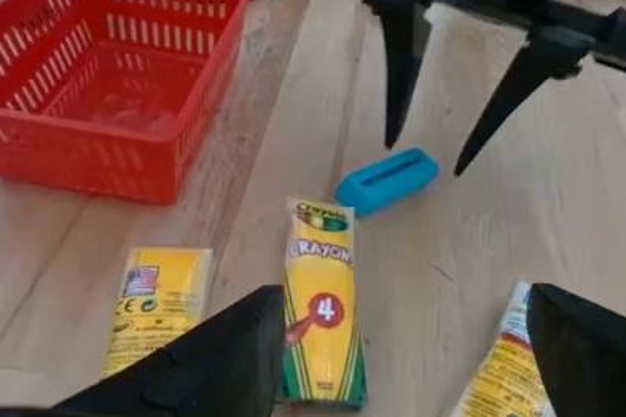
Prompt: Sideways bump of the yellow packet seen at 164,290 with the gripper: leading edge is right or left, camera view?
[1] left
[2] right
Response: [1] left

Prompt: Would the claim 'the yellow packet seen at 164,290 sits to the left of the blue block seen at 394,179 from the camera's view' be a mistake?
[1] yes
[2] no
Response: [2] no

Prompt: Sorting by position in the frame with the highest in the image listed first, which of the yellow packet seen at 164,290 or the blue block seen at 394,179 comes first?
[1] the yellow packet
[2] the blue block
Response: [2] the blue block

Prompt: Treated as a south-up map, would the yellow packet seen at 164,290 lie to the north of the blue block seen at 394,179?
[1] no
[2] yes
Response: [2] yes

